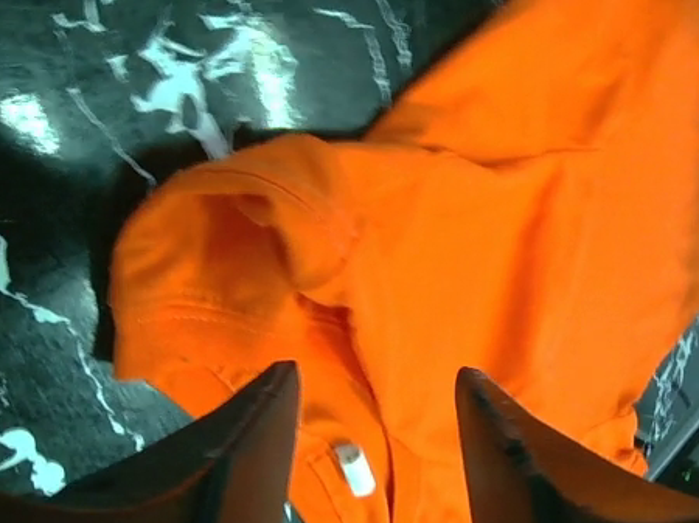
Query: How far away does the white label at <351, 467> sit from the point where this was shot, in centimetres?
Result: 23.9 centimetres
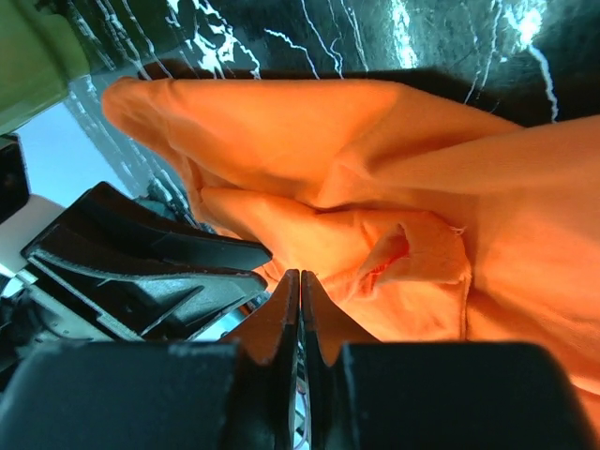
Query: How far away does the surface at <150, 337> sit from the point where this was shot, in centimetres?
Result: 22.4 centimetres
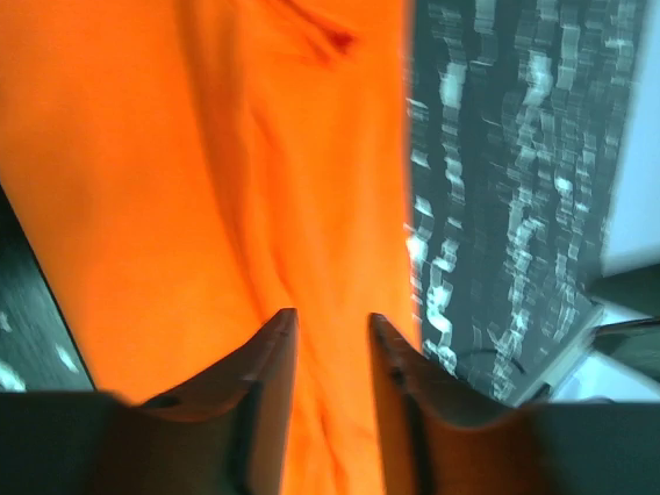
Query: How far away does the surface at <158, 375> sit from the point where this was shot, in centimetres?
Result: 19.9 centimetres
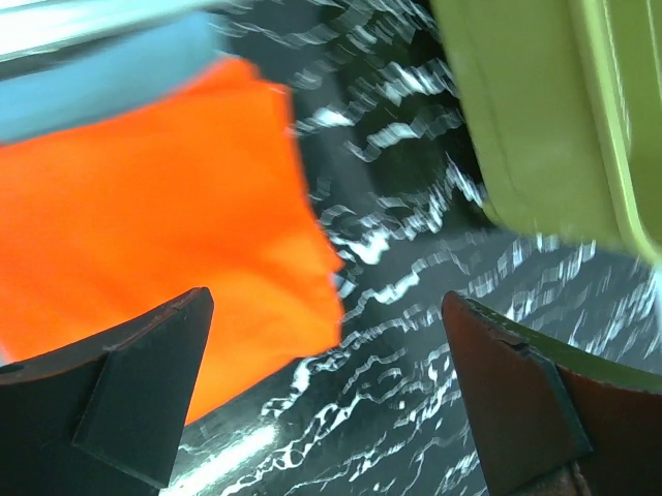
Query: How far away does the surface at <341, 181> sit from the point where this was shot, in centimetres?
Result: 37.1 centimetres
